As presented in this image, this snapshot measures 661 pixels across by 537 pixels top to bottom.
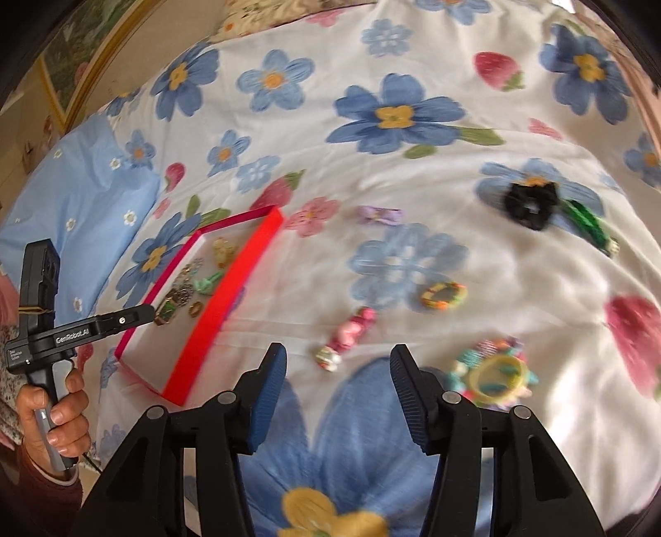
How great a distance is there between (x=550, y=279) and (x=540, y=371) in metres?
0.09

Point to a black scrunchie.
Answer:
(531, 207)

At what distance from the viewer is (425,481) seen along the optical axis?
0.352 ft

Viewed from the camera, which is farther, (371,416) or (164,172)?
(164,172)

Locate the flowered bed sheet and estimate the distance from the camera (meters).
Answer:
[413,83], 0.398 meters

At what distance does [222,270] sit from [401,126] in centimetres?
40.8

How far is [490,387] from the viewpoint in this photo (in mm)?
129

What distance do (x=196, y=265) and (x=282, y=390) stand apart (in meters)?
0.30

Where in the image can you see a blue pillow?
[79,198]

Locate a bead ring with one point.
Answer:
(444, 294)

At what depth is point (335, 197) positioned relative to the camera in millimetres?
334

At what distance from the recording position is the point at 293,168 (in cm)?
44.2

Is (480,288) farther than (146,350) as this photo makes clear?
No

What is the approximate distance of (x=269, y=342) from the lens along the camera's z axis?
215mm

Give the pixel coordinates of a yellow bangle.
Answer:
[498,374]

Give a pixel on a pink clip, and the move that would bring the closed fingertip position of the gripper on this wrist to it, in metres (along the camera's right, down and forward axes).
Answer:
(347, 337), offset (0.008, 0.004, 0.059)

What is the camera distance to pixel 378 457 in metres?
0.12

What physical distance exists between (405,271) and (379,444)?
147 mm

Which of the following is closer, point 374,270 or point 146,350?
point 374,270

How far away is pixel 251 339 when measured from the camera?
225 mm

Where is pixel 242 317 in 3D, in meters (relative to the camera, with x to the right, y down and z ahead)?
(-0.097, 0.036, 0.251)

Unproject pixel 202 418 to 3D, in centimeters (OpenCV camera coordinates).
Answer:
(-4.1, 4.2, 6.2)

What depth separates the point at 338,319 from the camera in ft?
0.70
